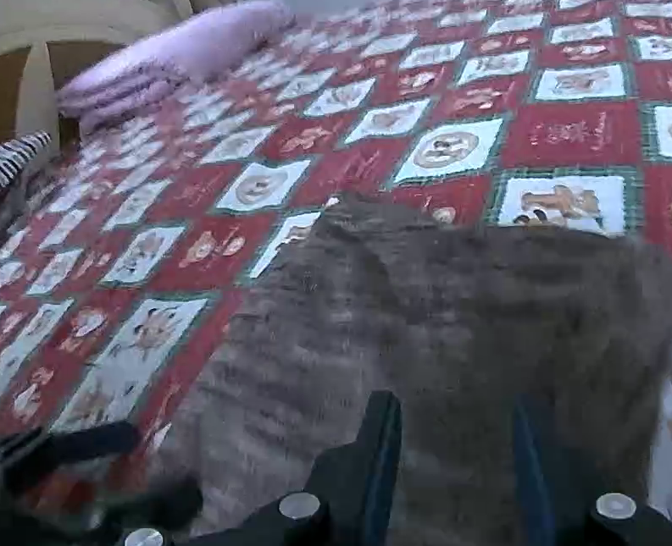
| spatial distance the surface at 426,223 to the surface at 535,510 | 7 in |
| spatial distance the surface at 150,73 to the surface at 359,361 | 41 in |
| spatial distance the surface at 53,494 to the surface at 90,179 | 26 in |
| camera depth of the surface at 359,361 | 8 in |
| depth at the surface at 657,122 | 12 in |
